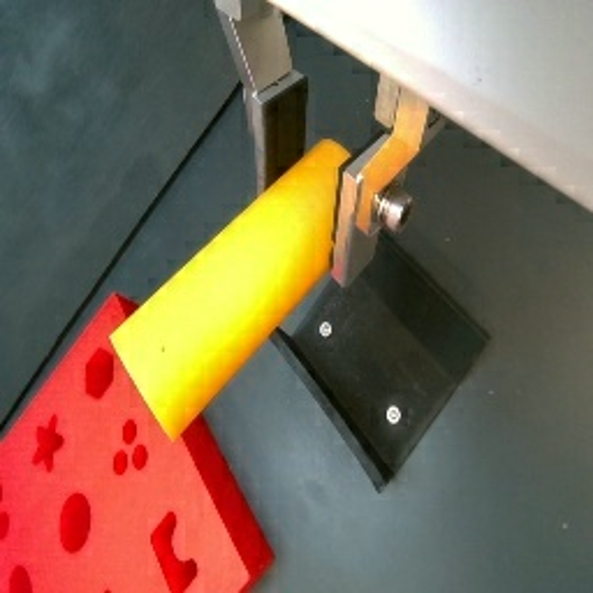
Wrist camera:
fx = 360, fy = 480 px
* **range delta point (133, 406) minus point (466, 116):** 24.5 cm.
* **distance from camera to point (249, 501):** 31.3 cm.
* **depth at point (186, 397):** 12.1 cm.
* **camera range to point (174, 24):** 37.5 cm.
